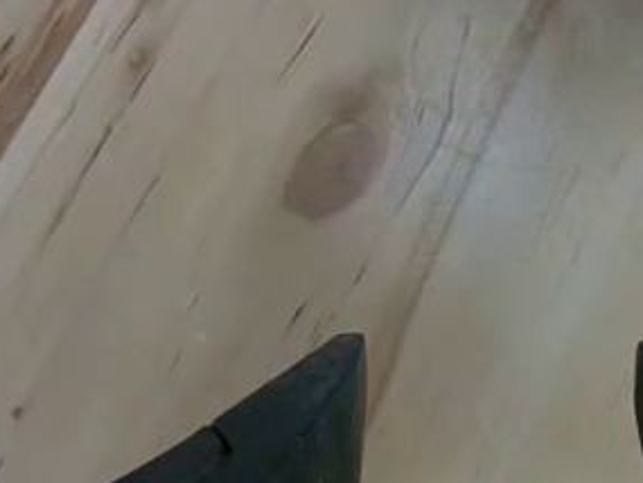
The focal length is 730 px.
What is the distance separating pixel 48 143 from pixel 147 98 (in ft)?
0.077

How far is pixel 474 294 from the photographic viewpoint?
164 mm

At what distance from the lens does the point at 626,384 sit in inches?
6.28

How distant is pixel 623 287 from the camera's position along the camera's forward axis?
0.532 feet

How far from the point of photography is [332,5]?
174mm

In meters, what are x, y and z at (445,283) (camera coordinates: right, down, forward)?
(0.029, 0.009, 0.165)

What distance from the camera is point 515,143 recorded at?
16.8 cm

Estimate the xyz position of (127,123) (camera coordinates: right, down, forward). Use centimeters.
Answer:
(-4.2, -2.6, 17.3)

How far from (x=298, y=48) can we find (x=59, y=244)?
6.8 centimetres

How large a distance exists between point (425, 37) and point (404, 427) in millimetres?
90

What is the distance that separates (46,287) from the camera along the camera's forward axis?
0.169 meters

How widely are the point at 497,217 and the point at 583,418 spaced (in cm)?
5.0

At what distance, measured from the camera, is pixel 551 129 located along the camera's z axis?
0.168 meters

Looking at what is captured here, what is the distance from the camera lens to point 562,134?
6.58 inches

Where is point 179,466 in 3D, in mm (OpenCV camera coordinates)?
(-13, 21, 70)

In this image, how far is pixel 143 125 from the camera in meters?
0.172

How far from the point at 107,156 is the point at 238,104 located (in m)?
0.031

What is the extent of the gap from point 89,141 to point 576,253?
113 mm
